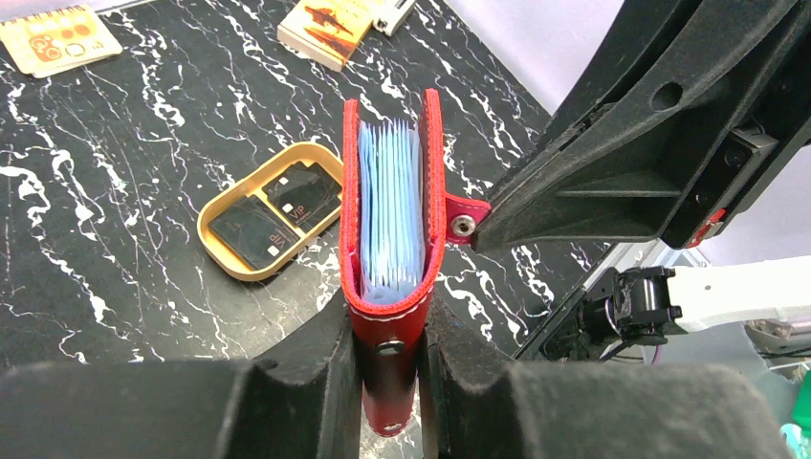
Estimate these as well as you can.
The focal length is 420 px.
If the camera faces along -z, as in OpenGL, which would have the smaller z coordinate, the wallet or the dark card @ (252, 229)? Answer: the dark card
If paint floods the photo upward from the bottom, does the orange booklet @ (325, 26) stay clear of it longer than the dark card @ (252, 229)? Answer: yes
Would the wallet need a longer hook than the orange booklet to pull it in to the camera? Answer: no
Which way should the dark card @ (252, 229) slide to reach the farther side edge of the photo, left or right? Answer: right
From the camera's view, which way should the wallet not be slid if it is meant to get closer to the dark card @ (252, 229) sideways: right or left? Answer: right
